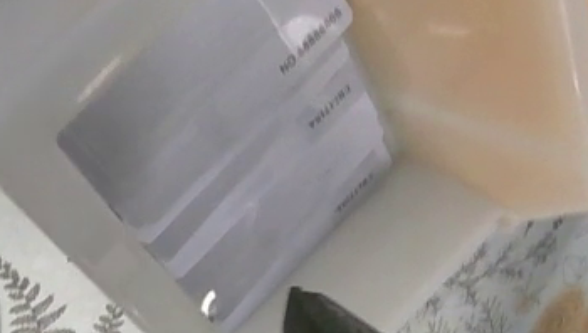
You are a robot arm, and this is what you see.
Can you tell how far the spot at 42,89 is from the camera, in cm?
Approximately 10.1 centimetres.

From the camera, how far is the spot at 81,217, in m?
Roughly 0.112 metres.

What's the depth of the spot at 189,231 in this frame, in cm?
21.4 centimetres, roughly.

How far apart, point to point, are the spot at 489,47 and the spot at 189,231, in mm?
Roughly 95 millimetres.

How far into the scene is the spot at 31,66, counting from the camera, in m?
Close to 0.100 metres.

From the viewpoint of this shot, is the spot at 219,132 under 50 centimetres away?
Yes

